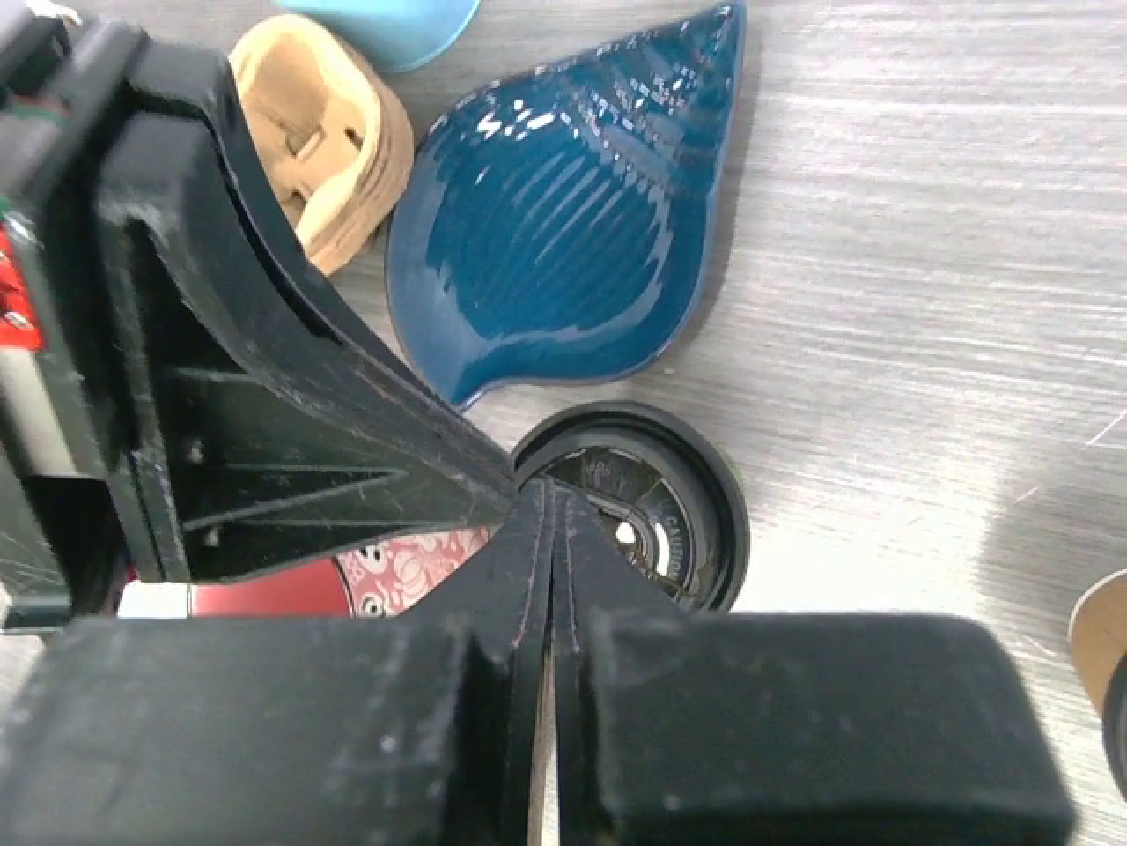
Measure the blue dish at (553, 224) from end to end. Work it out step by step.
True size ~ 17.1 cm
Endpoints: (388, 285), (721, 174)
Apparent size = sqrt((721 - 388)**2 + (285 - 174)**2) = 351 px
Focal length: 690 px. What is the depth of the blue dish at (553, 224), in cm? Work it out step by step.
Distance from the camera = focal length * true size / apparent size = 690 * 17.1 / 351 = 33.6 cm
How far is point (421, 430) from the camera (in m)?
0.156
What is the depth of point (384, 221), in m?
0.377
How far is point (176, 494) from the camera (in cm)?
12.8
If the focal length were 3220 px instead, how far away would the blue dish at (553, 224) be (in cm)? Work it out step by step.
Distance from the camera = focal length * true size / apparent size = 3220 * 17.1 / 351 = 156.9 cm
